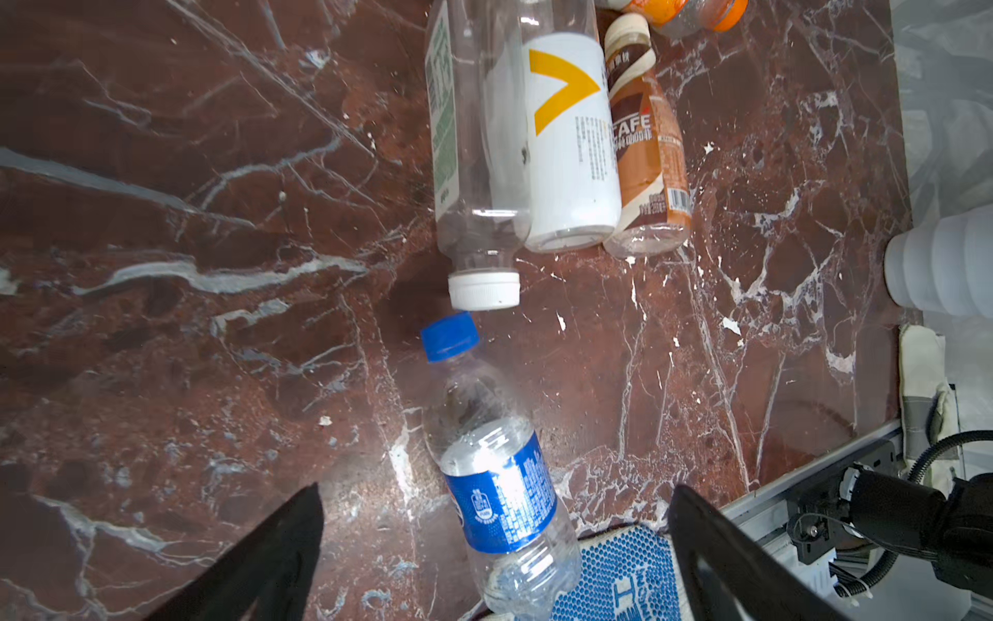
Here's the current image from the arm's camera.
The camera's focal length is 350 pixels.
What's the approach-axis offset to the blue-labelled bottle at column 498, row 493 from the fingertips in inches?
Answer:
2.2 inches
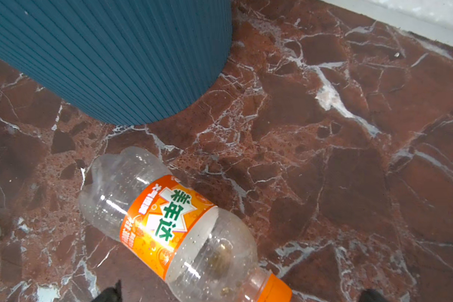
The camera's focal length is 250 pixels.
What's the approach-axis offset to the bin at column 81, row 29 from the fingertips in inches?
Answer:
3.8 inches
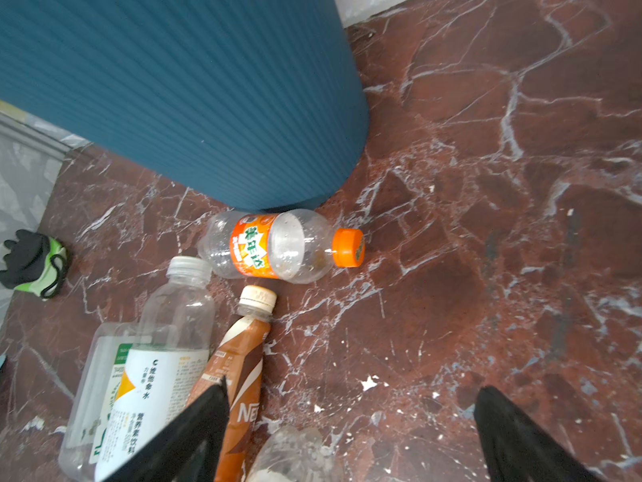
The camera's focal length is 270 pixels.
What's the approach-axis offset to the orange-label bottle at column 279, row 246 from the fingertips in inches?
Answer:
5.3 inches
